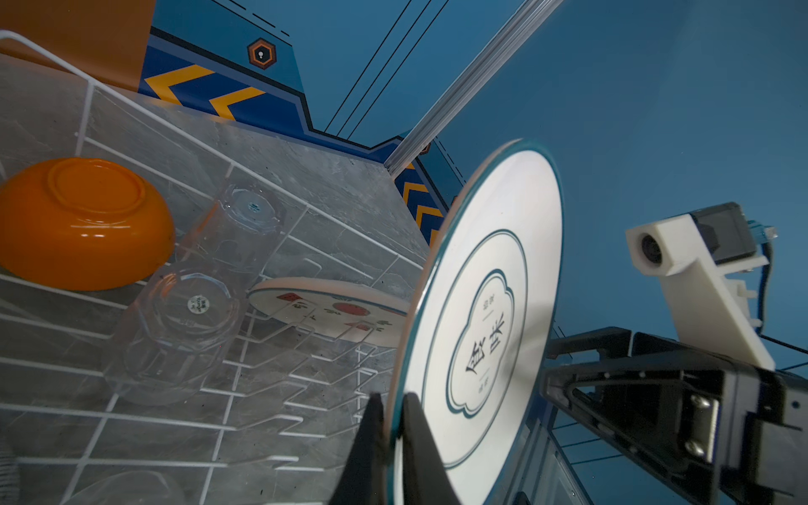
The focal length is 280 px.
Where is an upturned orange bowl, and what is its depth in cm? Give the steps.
Position in the image: (83, 223)
Opposite edges: (87, 158), (87, 291)
Apparent size = 291 - 158 = 133 px
Real size: about 10.1 cm
Depth = focal length * real size / apparent size = 280 * 10.1 / 133 = 21.3 cm
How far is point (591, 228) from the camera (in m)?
0.59
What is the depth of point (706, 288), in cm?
16.2
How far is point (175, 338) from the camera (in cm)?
18.3
